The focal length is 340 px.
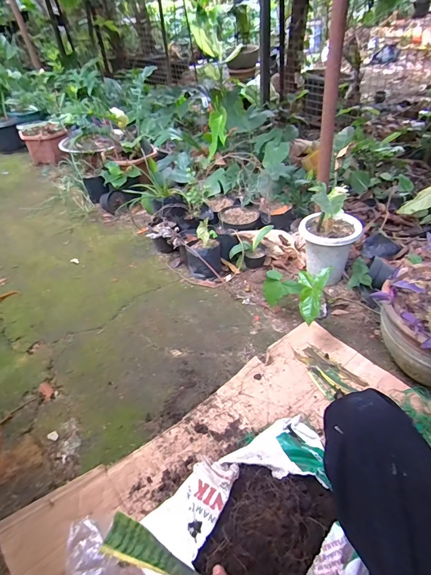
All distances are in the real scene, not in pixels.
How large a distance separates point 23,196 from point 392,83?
2484 mm

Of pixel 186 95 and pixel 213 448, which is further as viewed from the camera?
pixel 186 95

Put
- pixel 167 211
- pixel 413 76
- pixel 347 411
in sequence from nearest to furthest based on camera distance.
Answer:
pixel 347 411
pixel 167 211
pixel 413 76

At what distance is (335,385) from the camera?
0.917 m

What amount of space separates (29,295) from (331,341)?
1.127 m

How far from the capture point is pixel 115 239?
1559 millimetres

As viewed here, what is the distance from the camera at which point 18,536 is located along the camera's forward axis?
59.8cm

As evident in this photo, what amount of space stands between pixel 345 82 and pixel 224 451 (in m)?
2.437

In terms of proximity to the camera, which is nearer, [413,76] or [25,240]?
[25,240]

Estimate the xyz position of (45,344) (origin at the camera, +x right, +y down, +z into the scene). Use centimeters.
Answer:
(-55.7, 18.7, 111.4)

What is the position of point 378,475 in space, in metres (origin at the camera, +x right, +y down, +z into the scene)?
(0.206, 0.239, 0.430)

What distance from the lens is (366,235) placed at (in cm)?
145.7

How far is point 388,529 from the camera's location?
0.417m

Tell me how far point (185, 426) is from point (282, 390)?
0.278 meters

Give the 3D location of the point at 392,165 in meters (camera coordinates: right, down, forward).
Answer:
(0.946, -0.650, 1.811)

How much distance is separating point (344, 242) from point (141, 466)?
0.867 meters

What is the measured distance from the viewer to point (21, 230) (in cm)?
163.5

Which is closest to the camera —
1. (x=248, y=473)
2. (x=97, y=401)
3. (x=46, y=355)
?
(x=248, y=473)

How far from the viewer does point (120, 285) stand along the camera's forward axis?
1343mm

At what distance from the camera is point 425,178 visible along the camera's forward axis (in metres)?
1.661

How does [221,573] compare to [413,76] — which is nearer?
[221,573]

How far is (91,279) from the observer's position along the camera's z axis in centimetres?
138.3

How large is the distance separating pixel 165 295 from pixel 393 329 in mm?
758
